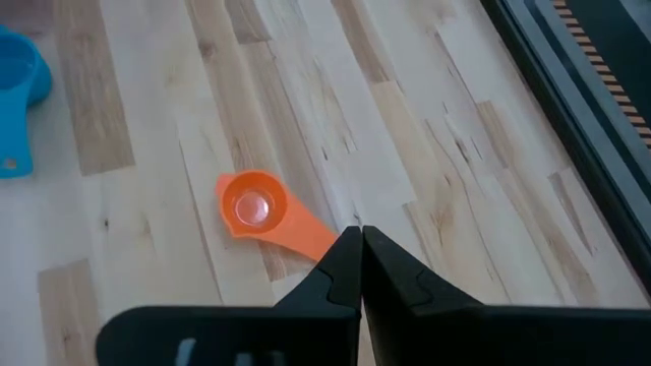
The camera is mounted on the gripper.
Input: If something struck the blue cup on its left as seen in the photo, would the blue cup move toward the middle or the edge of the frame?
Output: The middle
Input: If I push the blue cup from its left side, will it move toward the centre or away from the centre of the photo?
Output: Toward the centre
